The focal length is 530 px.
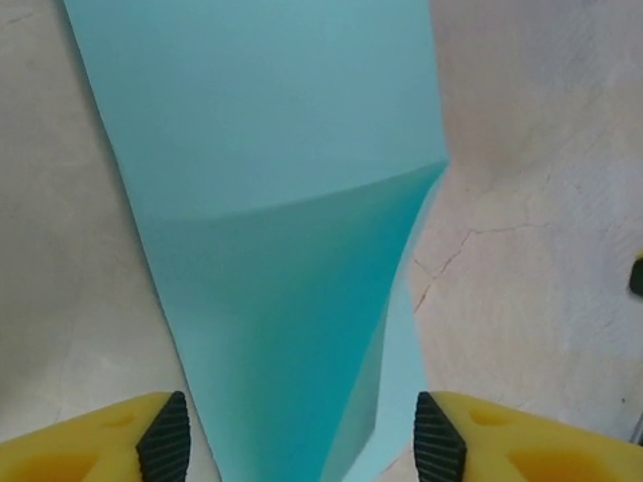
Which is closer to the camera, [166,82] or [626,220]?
[166,82]

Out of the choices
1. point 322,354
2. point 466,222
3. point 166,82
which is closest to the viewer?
point 166,82

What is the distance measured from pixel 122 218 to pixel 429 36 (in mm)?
144

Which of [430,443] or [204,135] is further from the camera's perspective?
[204,135]

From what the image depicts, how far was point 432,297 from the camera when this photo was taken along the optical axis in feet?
0.686

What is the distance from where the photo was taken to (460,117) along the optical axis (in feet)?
0.729

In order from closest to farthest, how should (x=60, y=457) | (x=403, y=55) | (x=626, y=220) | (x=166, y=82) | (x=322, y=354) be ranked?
1. (x=60, y=457)
2. (x=166, y=82)
3. (x=322, y=354)
4. (x=403, y=55)
5. (x=626, y=220)

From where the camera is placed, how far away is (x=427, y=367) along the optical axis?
0.208 meters

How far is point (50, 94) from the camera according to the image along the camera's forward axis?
0.332 ft

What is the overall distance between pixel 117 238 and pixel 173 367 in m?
0.034

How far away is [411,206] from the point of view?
7.76 inches

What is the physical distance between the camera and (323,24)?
0.159 m

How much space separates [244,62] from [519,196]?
0.583ft

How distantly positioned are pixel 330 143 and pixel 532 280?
0.551 ft

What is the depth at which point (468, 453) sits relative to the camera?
0.069 m

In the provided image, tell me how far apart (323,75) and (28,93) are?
87 mm

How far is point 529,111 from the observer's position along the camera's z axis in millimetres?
276

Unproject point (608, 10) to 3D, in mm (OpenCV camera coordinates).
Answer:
(206, -166, 377)

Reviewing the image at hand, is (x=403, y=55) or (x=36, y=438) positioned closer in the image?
(x=36, y=438)

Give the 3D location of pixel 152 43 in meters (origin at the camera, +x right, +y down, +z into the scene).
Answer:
(-0.039, -0.045, 0.117)

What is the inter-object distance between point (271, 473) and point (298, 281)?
0.177 ft

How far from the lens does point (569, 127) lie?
12.64 inches

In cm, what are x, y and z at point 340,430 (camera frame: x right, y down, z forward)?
(0.6, 6.0, 17.1)
